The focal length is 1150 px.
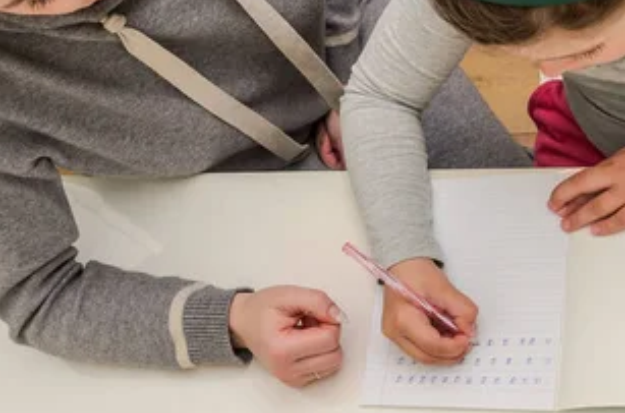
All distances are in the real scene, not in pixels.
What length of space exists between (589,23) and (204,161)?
1.48 ft

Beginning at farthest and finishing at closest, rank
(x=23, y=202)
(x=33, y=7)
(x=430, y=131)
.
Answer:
(x=430, y=131) → (x=23, y=202) → (x=33, y=7)

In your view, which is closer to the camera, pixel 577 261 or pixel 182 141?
pixel 577 261

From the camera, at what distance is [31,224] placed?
987 mm

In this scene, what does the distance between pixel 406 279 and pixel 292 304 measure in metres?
0.09

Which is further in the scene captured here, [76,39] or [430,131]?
[430,131]

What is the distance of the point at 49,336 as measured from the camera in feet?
3.22

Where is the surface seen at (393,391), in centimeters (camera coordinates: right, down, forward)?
(6, 14, 86)

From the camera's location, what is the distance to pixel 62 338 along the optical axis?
98 cm

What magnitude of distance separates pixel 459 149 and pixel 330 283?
29cm

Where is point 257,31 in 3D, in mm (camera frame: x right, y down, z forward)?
(-50, -162, 1077)

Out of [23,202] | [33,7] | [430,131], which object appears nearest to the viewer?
[33,7]

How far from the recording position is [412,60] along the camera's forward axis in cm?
95

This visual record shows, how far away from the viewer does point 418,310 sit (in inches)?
33.6

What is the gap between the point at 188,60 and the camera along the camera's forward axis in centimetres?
106

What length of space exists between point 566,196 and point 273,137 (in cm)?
35

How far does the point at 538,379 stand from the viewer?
2.69 feet

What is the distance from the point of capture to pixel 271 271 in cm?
98

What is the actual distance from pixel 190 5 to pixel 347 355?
338 millimetres

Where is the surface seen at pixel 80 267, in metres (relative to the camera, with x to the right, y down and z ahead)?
(-0.21, 0.05, 1.03)

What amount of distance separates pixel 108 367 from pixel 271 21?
1.12 feet

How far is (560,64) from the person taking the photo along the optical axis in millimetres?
788
